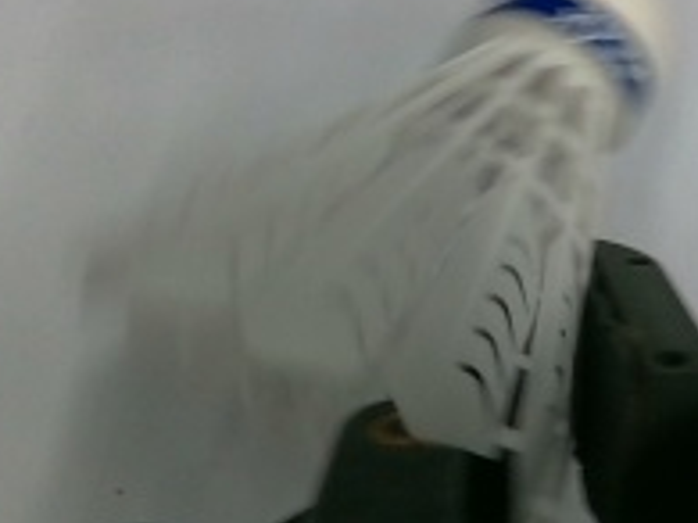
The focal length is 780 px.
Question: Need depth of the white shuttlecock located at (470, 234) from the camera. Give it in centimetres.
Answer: Roughly 8.3 cm from the viewpoint.

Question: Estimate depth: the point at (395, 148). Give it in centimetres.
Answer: I'd estimate 9.1 cm.

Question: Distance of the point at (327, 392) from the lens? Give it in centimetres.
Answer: I'd say 9.3 cm.

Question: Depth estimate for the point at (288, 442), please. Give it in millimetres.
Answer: Approximately 99 mm.

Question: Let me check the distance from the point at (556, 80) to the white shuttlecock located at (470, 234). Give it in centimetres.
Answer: I'd say 2.1 cm.

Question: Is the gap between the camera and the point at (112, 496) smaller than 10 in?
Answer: Yes.

